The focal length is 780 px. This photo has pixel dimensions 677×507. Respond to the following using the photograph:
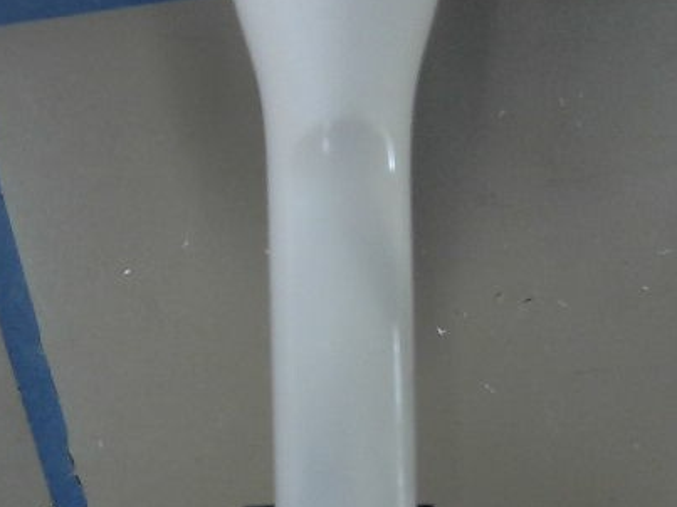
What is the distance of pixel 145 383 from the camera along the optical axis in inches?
8.85

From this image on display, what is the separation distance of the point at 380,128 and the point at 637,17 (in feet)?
0.435

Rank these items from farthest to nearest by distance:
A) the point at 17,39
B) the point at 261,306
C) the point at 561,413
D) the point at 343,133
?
the point at 561,413, the point at 261,306, the point at 17,39, the point at 343,133

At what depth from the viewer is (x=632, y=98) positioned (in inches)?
9.29

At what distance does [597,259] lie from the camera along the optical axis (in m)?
0.254

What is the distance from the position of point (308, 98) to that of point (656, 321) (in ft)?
0.617

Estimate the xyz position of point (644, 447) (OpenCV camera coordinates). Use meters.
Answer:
(0.111, 0.071, 0.292)

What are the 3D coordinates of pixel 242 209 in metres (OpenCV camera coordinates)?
(-0.026, -0.012, 0.214)

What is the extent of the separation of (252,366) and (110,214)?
64 mm

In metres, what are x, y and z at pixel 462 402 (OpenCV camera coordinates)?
(0.041, 0.049, 0.260)

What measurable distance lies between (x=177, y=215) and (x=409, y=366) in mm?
98

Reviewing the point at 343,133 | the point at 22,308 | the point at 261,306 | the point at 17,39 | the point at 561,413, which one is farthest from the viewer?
the point at 561,413

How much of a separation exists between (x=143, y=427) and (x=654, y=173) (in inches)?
6.85

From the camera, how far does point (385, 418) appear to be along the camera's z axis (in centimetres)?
13.1

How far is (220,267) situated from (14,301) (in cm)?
5.7

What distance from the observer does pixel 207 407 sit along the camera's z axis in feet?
0.767

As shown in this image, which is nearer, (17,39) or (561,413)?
(17,39)

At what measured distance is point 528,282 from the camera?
25.0 cm

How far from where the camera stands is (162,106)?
197 millimetres

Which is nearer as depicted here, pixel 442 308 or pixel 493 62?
pixel 493 62

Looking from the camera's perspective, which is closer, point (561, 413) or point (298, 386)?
point (298, 386)

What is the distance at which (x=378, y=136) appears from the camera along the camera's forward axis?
12.8 cm

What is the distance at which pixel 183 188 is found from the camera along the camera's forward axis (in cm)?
20.7
